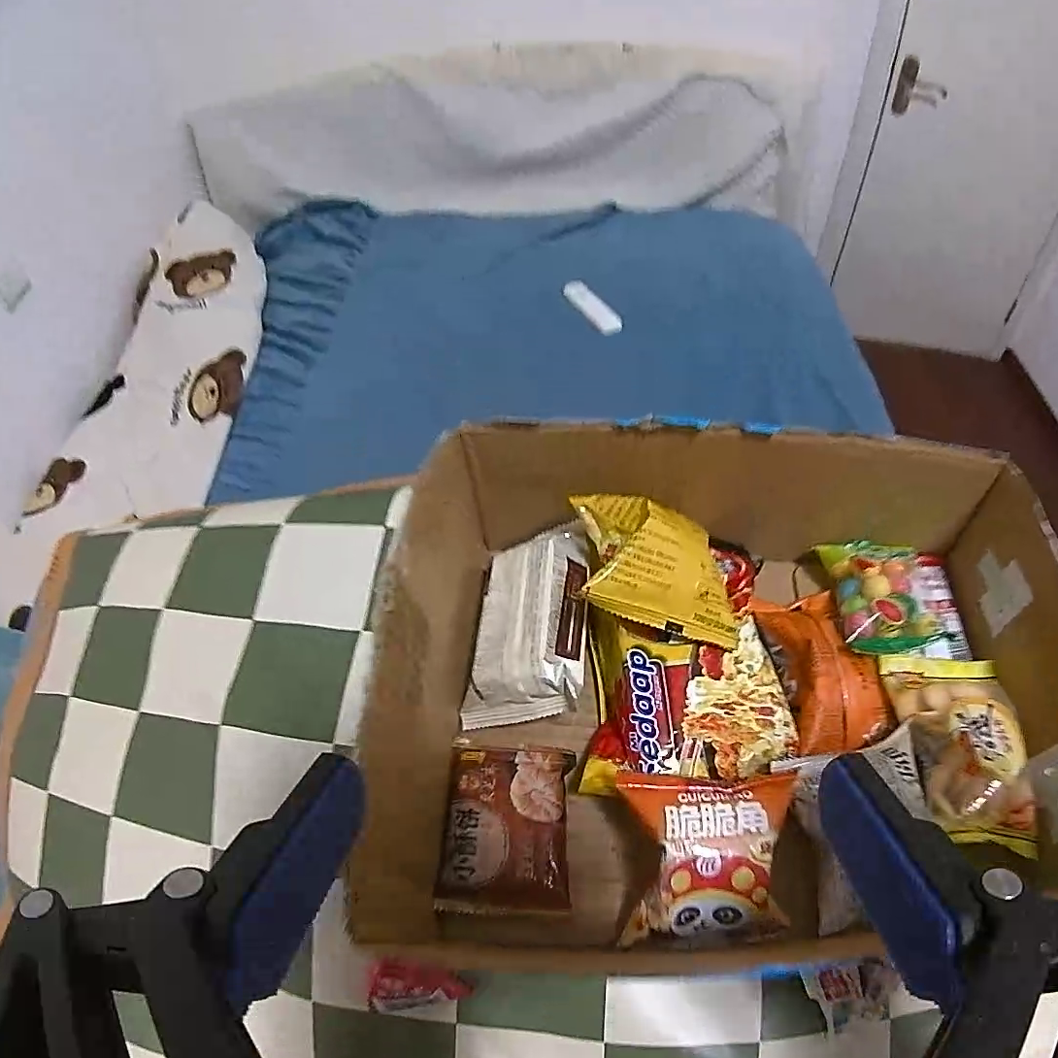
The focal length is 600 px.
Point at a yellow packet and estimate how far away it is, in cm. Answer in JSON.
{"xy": [656, 571], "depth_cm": 27.9}
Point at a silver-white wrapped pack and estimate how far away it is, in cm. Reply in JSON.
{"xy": [531, 639], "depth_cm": 29.4}
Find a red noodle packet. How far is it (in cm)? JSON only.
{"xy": [680, 707], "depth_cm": 28.2}
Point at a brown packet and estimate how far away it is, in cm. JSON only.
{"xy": [507, 828], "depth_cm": 26.9}
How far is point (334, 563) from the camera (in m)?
0.364
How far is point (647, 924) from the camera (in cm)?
23.4
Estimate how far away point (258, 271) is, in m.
1.020
